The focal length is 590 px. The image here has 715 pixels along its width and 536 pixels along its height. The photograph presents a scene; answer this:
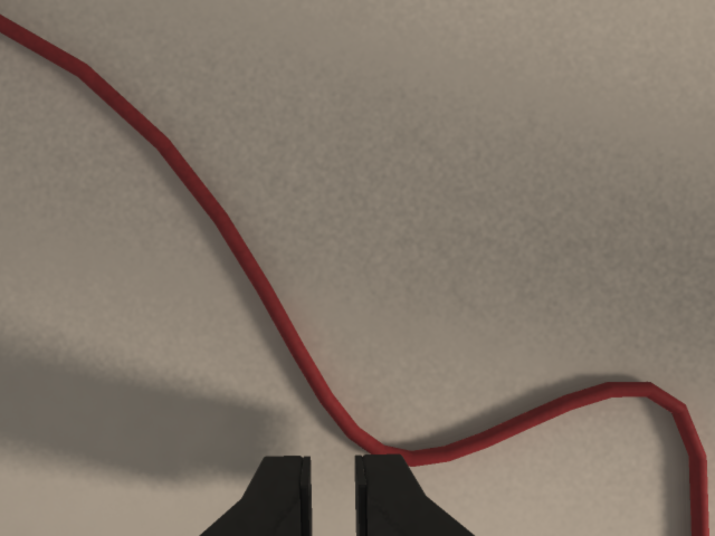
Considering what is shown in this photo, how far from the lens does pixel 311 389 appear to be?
147 mm

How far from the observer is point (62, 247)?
0.464 ft

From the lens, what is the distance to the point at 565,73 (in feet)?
0.48

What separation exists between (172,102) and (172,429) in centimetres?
8.1

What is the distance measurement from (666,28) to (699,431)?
99 millimetres

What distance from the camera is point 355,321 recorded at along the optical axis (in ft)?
0.48

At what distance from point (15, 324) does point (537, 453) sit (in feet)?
0.44

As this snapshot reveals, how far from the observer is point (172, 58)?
140 mm

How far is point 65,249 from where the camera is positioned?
0.465ft

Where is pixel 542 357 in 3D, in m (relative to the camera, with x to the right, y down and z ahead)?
(0.046, 0.022, 0.150)

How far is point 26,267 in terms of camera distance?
141mm

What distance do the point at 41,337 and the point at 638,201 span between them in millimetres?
150

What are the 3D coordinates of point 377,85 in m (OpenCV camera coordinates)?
(0.005, -0.044, 0.144)

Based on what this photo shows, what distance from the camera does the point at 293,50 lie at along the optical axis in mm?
142

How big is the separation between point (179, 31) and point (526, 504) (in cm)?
14.5

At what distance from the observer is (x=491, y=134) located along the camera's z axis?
5.75 inches

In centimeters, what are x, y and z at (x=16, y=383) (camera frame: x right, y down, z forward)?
(-8.5, 2.9, 14.3)

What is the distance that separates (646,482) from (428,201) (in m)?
0.09
